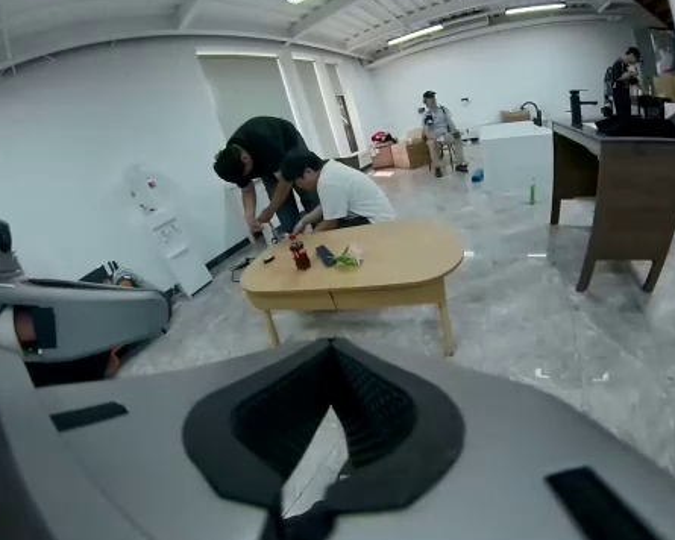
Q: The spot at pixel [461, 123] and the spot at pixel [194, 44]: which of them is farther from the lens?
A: The spot at pixel [461, 123].
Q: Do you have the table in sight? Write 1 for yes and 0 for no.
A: 1
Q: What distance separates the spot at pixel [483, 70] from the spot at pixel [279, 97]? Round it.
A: 4.5m.
